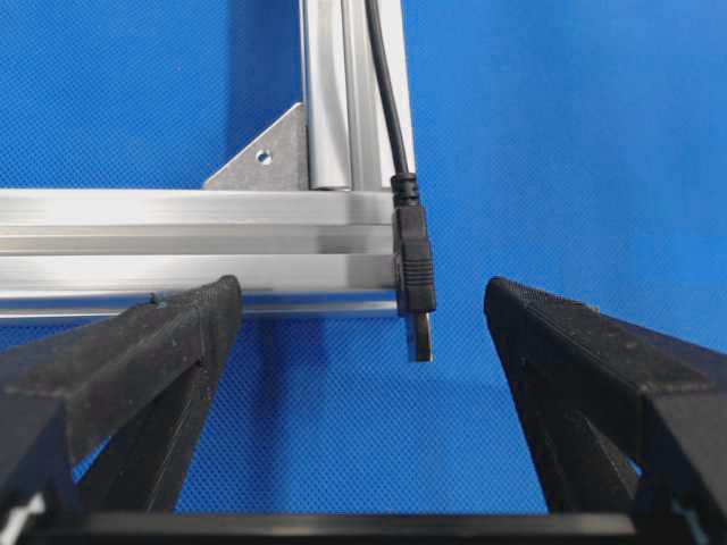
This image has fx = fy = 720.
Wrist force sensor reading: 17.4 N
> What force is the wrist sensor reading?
The wrist force sensor is reading 17.4 N.
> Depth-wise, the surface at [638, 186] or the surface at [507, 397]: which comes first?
The surface at [507, 397].
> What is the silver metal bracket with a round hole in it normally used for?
Joining or bracing frame parts
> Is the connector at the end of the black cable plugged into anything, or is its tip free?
Its tip is free
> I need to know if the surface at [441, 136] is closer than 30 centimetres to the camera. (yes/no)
Yes.
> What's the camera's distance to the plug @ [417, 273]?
17.3 centimetres.
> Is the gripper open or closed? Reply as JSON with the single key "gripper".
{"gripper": "open"}
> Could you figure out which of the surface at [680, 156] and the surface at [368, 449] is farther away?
The surface at [680, 156].
